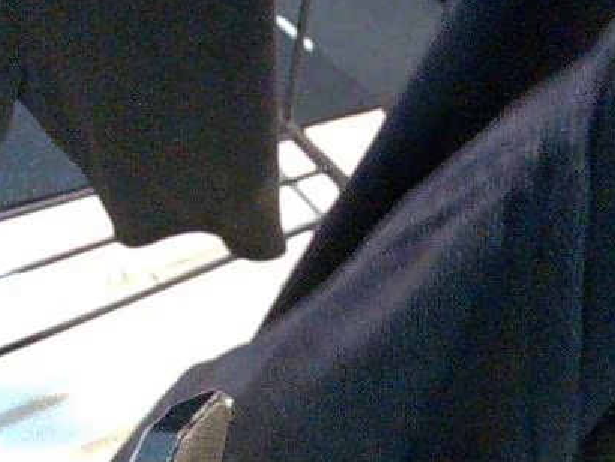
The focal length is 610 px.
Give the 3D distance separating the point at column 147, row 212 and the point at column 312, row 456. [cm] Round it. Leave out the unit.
48
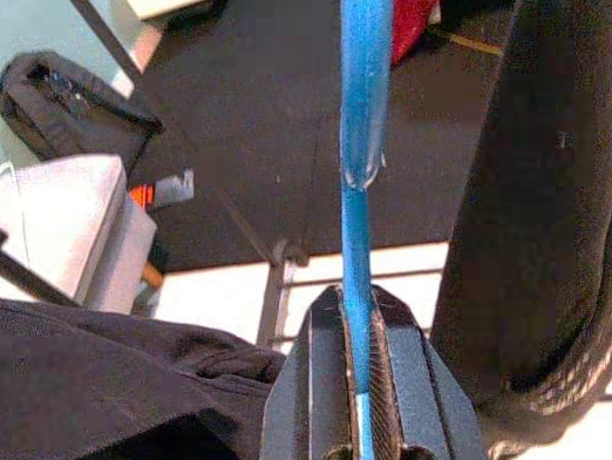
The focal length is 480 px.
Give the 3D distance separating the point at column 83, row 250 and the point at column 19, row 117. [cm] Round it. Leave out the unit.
67
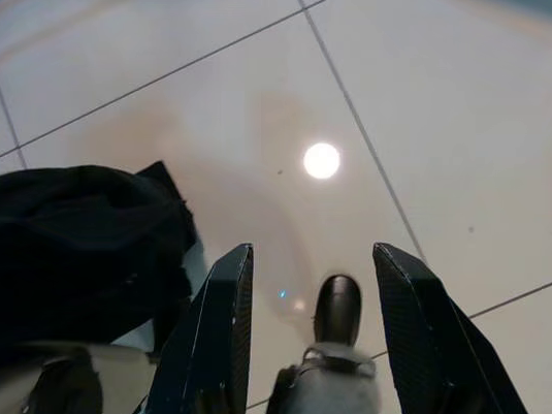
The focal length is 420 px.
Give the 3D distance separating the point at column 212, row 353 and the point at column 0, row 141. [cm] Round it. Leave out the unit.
88
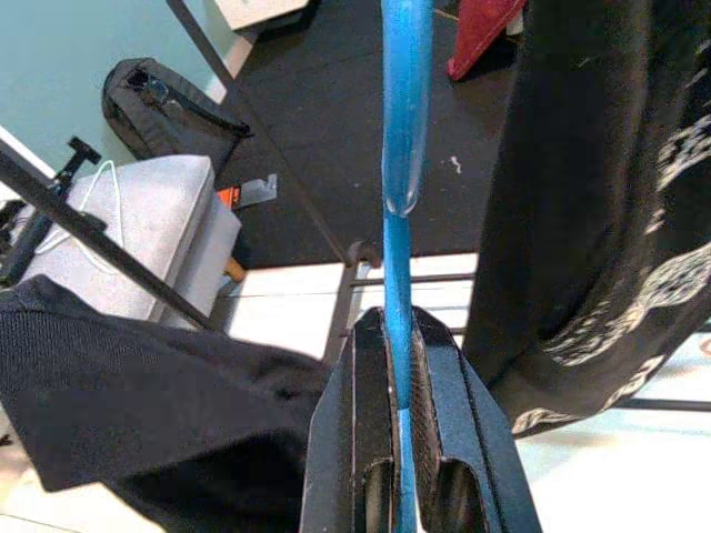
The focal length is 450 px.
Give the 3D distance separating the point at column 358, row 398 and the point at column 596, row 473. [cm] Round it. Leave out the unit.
78
